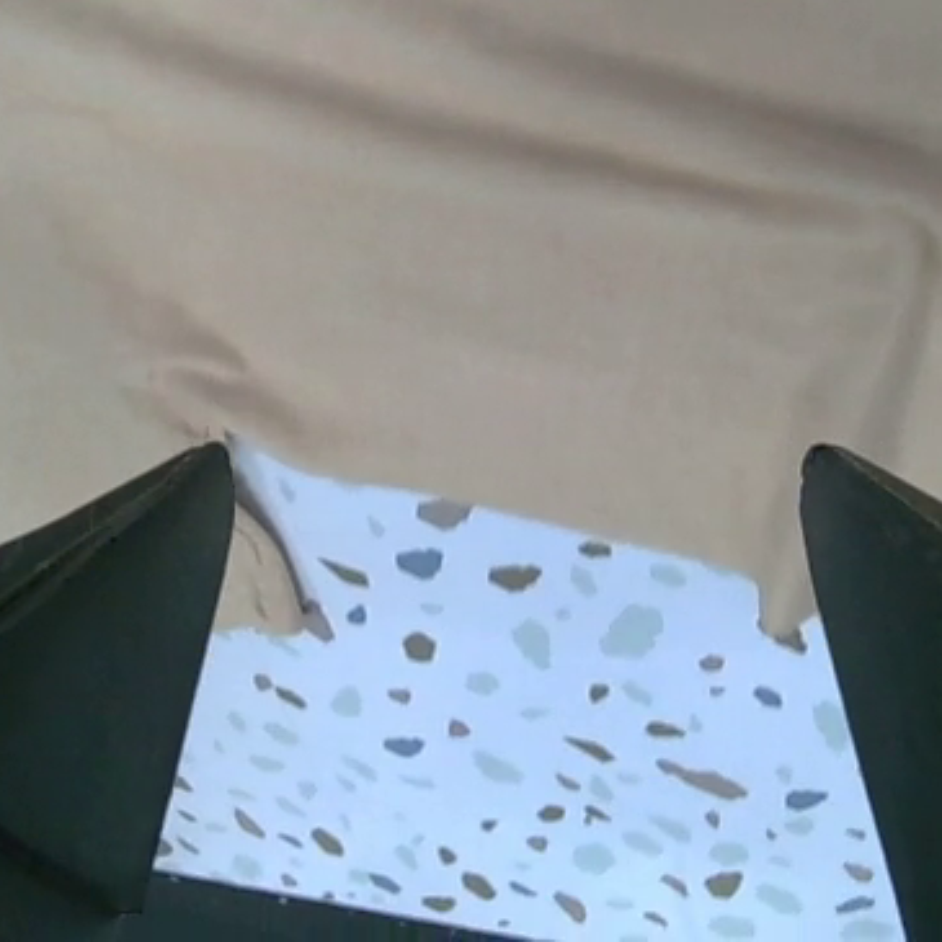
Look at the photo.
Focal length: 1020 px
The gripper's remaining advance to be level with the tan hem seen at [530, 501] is 2.9 inches.
